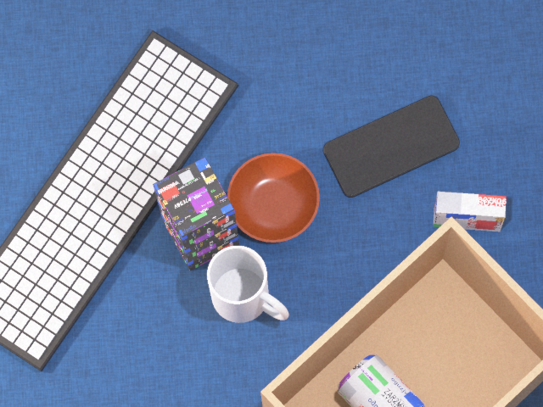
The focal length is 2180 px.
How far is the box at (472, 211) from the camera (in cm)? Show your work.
Real span: about 8.4 cm
Opposite edges: (435, 209), (505, 214)
Apparent span = sqrt((505 - 435)^2 + (214 - 209)^2) = 70 px
Distance = focal length * real span / apparent span = 2180 * 8.4 / 70 = 261.6 cm
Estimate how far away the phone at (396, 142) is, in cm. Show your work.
Real span: about 15.9 cm
Opposite edges: (333, 172), (449, 119)
Apparent span = sqrt((449 - 333)^2 + (172 - 119)^2) = 128 px
Distance = focal length * real span / apparent span = 2180 * 15.9 / 128 = 270.8 cm
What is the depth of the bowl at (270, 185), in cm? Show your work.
Real span: about 11.0 cm
Opposite edges: (260, 155), (288, 239)
Apparent span = sqrt((288 - 260)^2 + (239 - 155)^2) = 89 px
Distance = focal length * real span / apparent span = 2180 * 11.0 / 89 = 269.4 cm
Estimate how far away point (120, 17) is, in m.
2.759
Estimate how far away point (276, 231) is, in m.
2.677
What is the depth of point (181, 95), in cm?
271.4
